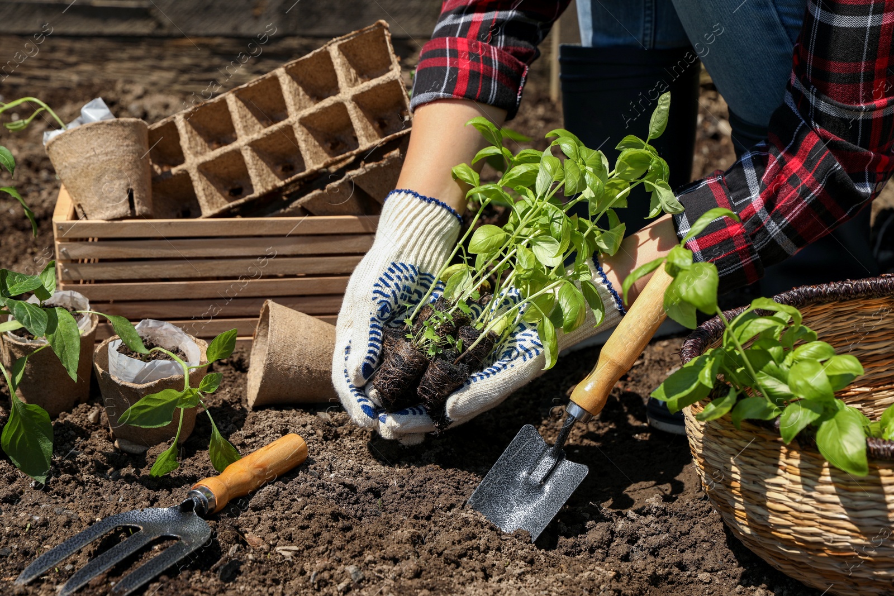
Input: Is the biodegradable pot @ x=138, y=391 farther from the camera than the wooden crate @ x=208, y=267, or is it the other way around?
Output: wooden crate
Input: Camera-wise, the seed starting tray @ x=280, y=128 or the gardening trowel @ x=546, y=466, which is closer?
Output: gardening trowel
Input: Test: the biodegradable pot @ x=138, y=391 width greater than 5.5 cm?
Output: yes
